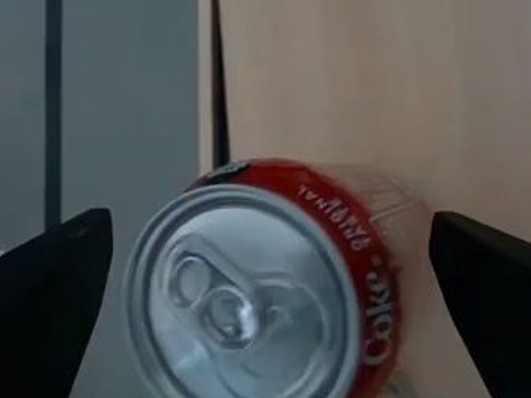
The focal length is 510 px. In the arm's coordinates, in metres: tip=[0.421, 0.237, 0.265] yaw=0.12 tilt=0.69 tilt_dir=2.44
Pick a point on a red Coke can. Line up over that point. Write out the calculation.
Red Coke can: at (266, 293)
Where the gripper would land: (278, 236)
Gap right in the picture ≈ 0.002 m
Gap up in the picture ≈ -0.010 m
Picture right, in the arm's axes = (cos(yaw), sin(yaw)) = (cos(0.12), sin(0.12)) = (0.993, 0.120)
Picture up, in the arm's axes = (-sin(yaw), cos(yaw)) = (-0.120, 0.993)
Move = gap right * picture right + gap up * picture up = 0.002 * (0.993, 0.120) + (-0.010) * (-0.120, 0.993) = (0.003, -0.010) m
New position = tip + move = (0.421, 0.237) + (0.003, -0.010) = (0.424, 0.227) m
Distance to move = sqrt(0.003^2 + (-0.010)^2) = 0.010 m
Lined up already (within 0.02 m)? 0.010 < 0.02, so yes
